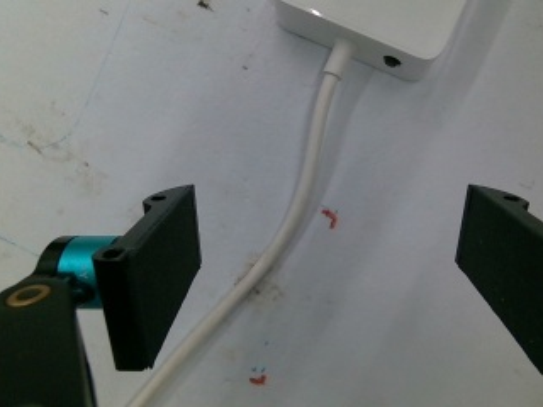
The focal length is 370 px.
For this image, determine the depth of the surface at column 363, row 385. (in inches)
Measured from the camera, the surface at column 363, row 385 is 7.6 in away.
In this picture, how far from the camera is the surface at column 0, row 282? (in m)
In camera coordinates, the surface at column 0, row 282 has a depth of 0.224 m.
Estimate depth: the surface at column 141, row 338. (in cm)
The camera sees the surface at column 141, row 338 at a depth of 7.7 cm.
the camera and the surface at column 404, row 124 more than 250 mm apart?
nope
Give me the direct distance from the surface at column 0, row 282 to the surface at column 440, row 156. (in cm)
The 3D distance between the surface at column 0, row 282 and the surface at column 440, row 156 comes to 25.7 cm.
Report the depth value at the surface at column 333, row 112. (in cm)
The camera sees the surface at column 333, row 112 at a depth of 19.4 cm.
